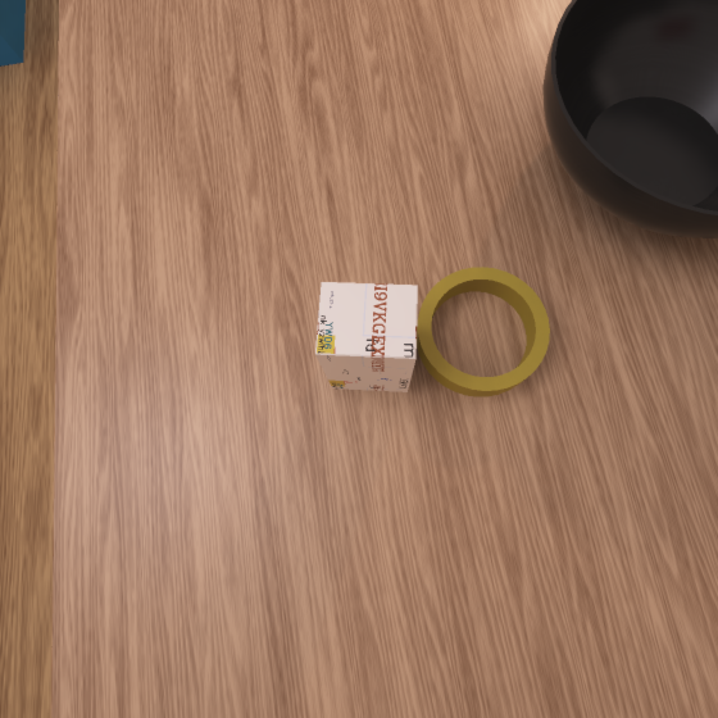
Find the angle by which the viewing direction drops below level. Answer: approximately 75°
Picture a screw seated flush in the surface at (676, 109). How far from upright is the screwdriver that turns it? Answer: approximately 1°
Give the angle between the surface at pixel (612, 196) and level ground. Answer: approximately 78°
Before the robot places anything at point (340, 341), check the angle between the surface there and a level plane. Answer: approximately 0°
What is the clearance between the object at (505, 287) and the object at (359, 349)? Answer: approximately 5 millimetres
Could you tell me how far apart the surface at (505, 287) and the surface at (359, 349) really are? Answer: approximately 152 millimetres
